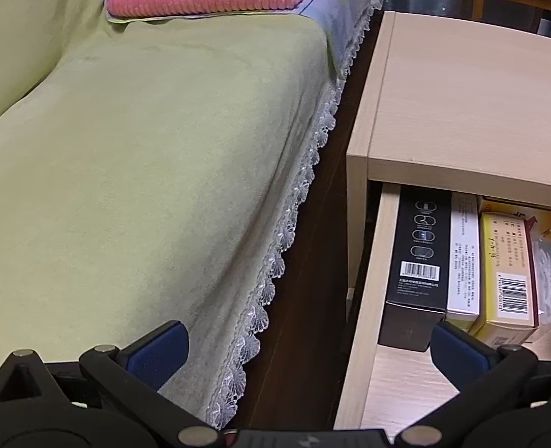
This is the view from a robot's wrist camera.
the spot at [486, 295] depth value - 23.1 cm
range to the spot at [244, 334] - 49.3 cm
the spot at [280, 284] or the spot at [86, 161] farther away - the spot at [280, 284]
